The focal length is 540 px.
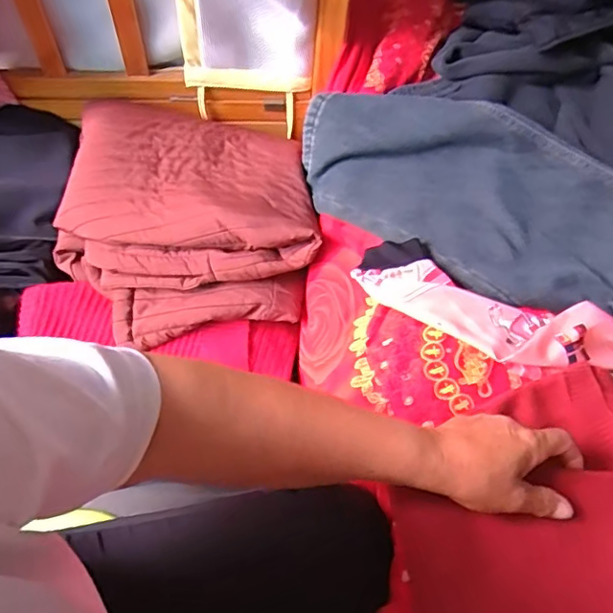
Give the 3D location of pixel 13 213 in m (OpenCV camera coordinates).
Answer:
(-0.366, -0.117, 0.681)

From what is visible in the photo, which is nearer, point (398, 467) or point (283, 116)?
point (398, 467)

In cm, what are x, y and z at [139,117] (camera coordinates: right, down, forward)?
(-21.3, -24.1, 69.4)

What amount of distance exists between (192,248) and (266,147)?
0.608ft

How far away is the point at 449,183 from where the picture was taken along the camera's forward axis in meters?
0.620

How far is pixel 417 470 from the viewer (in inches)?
14.62

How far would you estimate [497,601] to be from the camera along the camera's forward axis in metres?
0.377

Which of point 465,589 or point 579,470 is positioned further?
point 579,470

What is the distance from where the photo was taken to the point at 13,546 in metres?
0.250

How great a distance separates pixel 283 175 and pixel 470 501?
424 mm

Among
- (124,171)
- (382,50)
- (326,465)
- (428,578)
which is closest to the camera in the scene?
(326,465)

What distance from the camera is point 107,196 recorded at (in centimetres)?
60.6

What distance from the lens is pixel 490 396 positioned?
0.500 m

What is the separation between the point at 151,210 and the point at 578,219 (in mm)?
474

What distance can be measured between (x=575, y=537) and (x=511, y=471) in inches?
3.20

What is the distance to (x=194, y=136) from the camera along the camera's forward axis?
2.224 ft

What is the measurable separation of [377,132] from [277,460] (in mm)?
425

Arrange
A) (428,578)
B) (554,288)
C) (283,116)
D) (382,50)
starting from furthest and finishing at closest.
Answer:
(283,116) > (382,50) > (554,288) > (428,578)

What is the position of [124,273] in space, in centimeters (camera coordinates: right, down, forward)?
(-20.2, -3.6, 60.1)

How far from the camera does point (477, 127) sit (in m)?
0.621

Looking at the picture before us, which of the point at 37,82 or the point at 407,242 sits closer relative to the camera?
the point at 407,242

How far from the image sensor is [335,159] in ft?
2.124

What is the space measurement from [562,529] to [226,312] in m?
0.377
